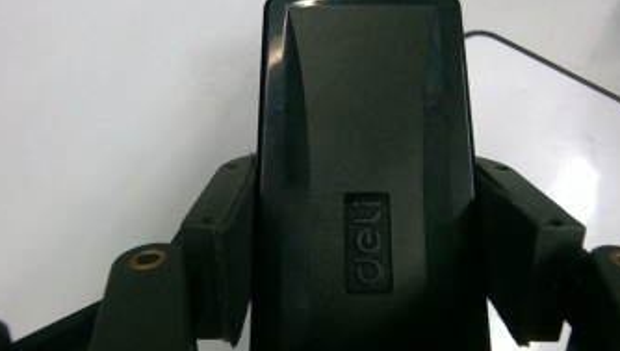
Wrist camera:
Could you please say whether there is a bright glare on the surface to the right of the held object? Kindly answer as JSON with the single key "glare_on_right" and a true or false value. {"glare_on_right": true}
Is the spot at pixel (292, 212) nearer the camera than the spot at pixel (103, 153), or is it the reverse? The spot at pixel (292, 212).
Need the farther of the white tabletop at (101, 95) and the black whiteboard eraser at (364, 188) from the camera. The white tabletop.
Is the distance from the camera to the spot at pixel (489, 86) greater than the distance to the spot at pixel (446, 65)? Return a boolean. True
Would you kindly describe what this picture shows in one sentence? A black block-shaped object marked "deli" sits between two dark gripper fingers above a plain white surface, with a thin dark cable at the upper right.
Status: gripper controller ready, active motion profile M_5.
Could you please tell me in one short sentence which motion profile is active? The active motion profile is M_5.
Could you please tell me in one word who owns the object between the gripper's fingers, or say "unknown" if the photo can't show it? Unknown
